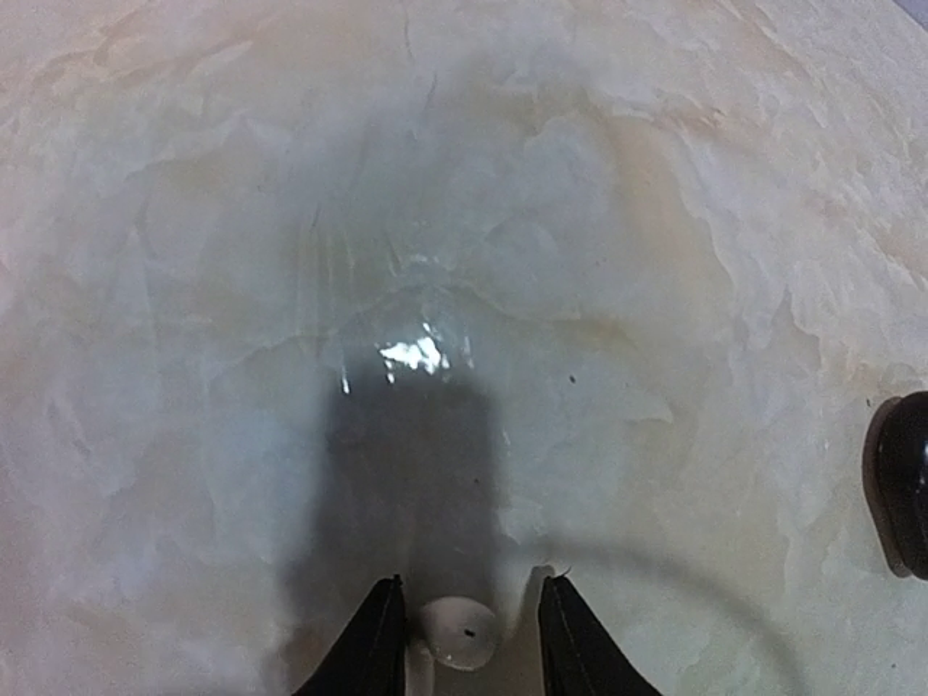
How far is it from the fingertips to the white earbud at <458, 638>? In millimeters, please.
11 mm.
